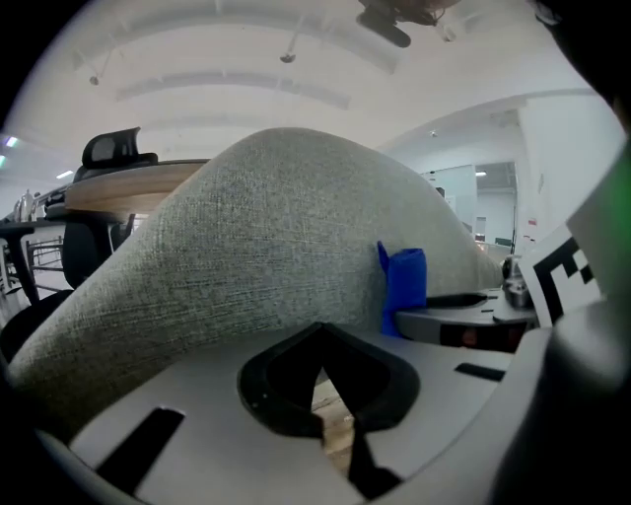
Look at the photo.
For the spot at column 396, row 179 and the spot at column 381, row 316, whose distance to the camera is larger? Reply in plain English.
Measured from the camera, the farther of the spot at column 396, row 179 and the spot at column 381, row 316 is the spot at column 396, row 179.

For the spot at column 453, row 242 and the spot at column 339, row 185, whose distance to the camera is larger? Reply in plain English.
Measured from the camera, the farther of the spot at column 453, row 242 and the spot at column 339, row 185 is the spot at column 453, row 242.

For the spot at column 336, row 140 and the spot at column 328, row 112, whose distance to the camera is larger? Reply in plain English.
Measured from the camera, the farther of the spot at column 336, row 140 and the spot at column 328, row 112 is the spot at column 328, row 112.

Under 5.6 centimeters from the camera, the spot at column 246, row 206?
no

